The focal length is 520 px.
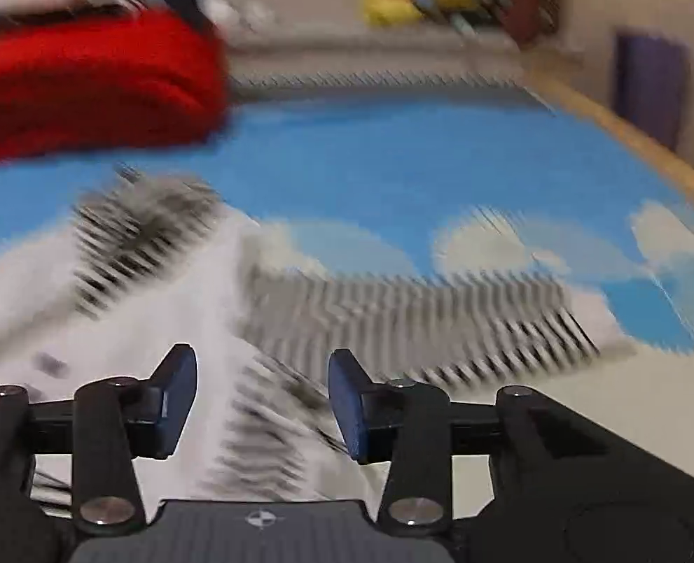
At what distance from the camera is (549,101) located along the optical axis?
4.001 ft

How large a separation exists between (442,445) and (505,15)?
1.569 meters

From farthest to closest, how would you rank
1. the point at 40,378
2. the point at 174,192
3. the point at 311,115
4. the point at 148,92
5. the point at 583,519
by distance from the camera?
the point at 311,115 → the point at 148,92 → the point at 174,192 → the point at 40,378 → the point at 583,519

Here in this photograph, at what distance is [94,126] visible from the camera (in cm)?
88.2

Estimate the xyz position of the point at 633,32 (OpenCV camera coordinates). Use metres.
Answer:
(0.787, -0.625, 1.120)

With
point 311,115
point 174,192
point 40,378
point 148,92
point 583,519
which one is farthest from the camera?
point 311,115

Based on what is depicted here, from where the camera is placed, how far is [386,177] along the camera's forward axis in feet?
2.681

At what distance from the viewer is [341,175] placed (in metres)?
0.825

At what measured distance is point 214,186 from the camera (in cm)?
79.6

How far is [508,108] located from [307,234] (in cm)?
73.7

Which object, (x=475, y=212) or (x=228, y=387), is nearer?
(x=228, y=387)

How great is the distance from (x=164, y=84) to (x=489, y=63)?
3.096 feet

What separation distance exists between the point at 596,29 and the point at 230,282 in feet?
4.224

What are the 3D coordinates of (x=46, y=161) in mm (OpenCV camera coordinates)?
(-595, -237, 899)

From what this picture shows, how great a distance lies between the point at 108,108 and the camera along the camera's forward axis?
0.861 m

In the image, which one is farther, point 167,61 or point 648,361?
point 167,61

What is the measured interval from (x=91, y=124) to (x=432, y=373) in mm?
793

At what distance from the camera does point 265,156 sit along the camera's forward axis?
898mm

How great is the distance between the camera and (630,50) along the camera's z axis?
3.656 feet

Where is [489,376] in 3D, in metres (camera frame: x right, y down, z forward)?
(0.133, 0.088, 0.466)

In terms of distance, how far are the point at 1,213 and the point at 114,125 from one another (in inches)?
11.17

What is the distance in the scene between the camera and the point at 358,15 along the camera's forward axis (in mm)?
1337
